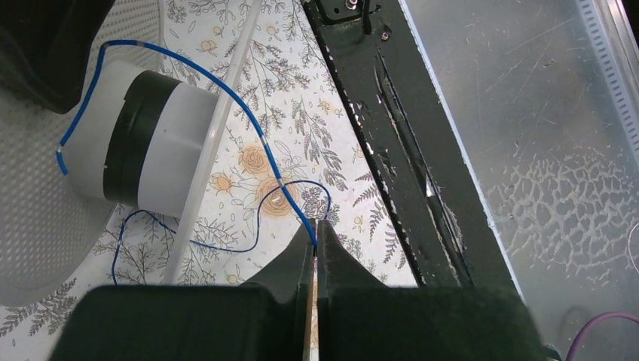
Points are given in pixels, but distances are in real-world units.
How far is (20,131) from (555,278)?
561mm

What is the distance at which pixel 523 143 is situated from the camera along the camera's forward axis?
0.447 metres

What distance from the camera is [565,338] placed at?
1.433ft

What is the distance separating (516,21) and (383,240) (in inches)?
15.18

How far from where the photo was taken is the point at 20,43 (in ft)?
0.281

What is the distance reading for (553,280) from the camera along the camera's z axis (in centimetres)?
44.0

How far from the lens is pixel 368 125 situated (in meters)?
0.366

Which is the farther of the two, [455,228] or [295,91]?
[455,228]

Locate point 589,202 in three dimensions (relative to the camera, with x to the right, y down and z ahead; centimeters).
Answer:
(40.5, 2.9, 48.3)

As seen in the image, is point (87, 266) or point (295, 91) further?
point (295, 91)

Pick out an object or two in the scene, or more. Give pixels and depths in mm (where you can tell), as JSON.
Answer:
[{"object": "thin bright blue cable", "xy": [229, 90]}, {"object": "white-and-black hub", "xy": [154, 143], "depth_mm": 160}, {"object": "darker blue cable", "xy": [215, 248]}]

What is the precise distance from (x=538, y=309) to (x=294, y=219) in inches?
13.98

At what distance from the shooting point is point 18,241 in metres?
0.136

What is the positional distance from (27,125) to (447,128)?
0.390 metres

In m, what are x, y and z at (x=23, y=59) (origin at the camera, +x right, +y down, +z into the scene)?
(-0.082, -0.034, 0.088)

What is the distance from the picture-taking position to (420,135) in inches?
15.20

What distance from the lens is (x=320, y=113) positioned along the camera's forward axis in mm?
348

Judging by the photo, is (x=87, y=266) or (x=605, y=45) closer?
(x=87, y=266)
